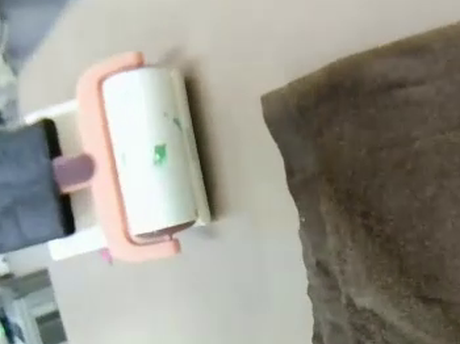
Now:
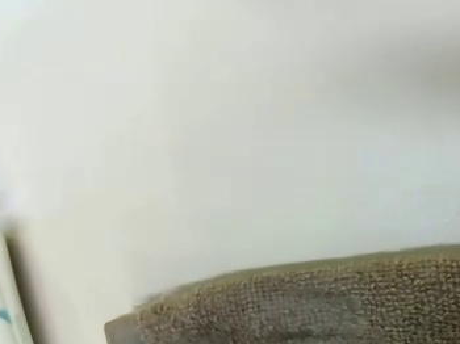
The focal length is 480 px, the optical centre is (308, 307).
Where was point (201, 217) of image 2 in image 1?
[334, 23]
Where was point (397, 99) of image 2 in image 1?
out of view
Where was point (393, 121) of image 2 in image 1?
out of view
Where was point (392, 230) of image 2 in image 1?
[459, 8]
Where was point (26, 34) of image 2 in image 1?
out of view
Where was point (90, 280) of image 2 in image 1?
[250, 89]
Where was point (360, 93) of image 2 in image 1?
out of view
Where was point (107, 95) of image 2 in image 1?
out of view
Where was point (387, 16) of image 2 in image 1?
out of view
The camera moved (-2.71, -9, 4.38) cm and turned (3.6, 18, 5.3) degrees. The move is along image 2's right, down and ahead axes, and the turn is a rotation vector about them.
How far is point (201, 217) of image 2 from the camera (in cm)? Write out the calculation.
Match in image 1: (334, 23)
Lens distortion: too large to triangulate
Estimated depth ≈ 15.8 cm
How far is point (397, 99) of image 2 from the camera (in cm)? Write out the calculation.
Match in image 1: out of view, so can't triangulate
Estimated depth ≈ 12.0 cm
